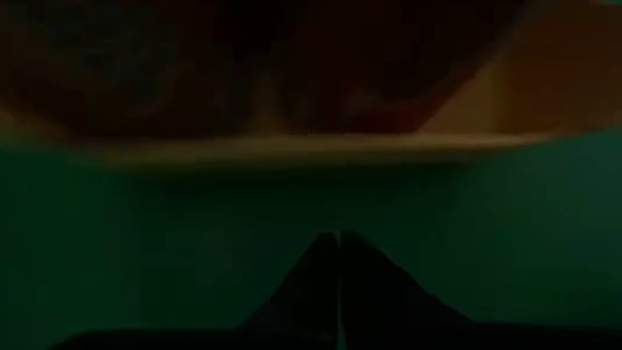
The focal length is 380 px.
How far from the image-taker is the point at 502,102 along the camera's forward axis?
0.578 ft

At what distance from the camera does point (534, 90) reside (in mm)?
162

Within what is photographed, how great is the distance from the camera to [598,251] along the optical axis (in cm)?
17.1

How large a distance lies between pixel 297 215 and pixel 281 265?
21 millimetres

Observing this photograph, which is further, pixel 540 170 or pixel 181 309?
pixel 540 170

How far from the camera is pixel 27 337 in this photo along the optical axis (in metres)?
0.136

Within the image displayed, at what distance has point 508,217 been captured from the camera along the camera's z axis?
0.170 m

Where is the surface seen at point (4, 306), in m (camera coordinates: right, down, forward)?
(-0.118, 0.050, 0.138)

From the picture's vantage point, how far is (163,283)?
5.80 inches

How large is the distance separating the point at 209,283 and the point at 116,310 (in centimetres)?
3.7

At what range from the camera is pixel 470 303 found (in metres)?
0.159

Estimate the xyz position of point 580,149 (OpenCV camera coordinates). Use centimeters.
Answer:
(12.6, -1.2, 18.3)

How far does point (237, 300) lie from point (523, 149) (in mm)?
144

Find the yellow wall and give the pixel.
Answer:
(264, 149)

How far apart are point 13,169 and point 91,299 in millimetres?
64

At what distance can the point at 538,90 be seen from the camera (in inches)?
6.29

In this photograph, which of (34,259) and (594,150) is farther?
(594,150)
